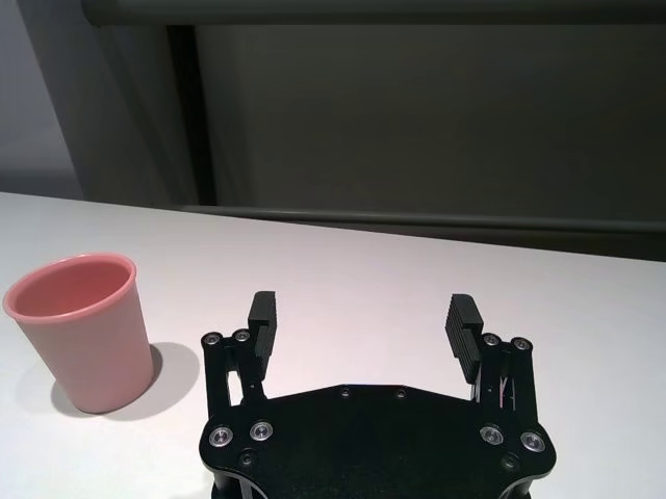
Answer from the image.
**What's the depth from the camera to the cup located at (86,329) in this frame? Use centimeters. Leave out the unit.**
21.8

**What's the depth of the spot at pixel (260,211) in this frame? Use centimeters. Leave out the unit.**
78.8

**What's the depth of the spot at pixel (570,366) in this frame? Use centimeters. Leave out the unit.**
29.0

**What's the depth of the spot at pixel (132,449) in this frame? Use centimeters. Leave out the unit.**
23.5

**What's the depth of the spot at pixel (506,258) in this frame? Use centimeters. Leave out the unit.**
41.6

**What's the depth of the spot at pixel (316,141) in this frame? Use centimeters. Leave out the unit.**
88.5

